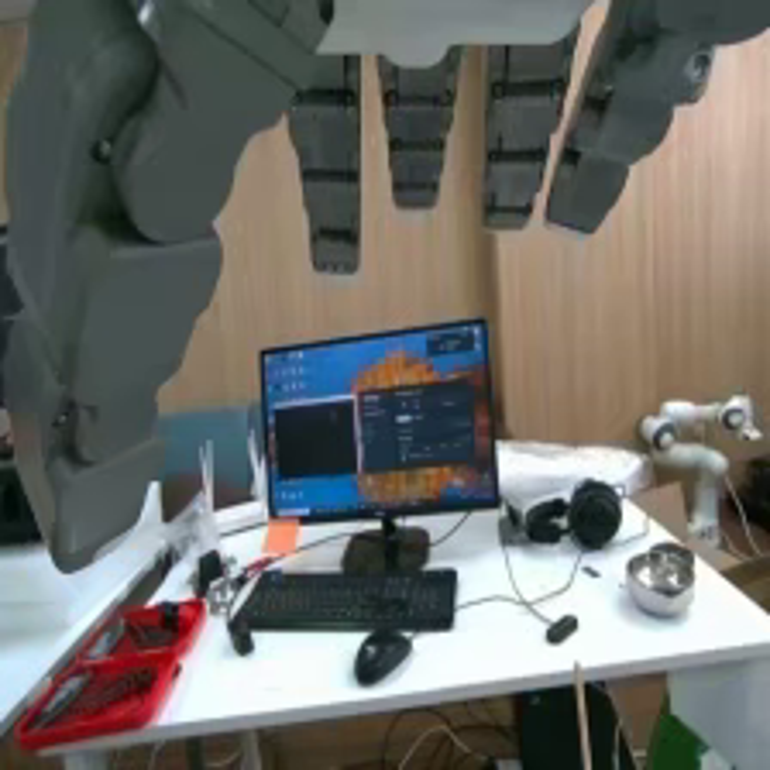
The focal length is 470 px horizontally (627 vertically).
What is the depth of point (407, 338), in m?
1.097
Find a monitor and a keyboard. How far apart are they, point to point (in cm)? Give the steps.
Monitor: at (390, 427), depth ≈ 109.9 cm
Keyboard: at (280, 599), depth ≈ 98.8 cm
Difference in the image plane ≈ 35.2 cm
Depth difference = 109.9 - 98.8 = 11.1 cm
Straight-line distance = sqrt(difference in the image plane^2 + depth difference^2) = sqrt(35.2^2 + 11.1^2) = 36.9 cm
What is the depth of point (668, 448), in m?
2.468
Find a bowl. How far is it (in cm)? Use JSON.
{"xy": [661, 582], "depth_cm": 81.0}
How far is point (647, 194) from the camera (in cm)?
256.3
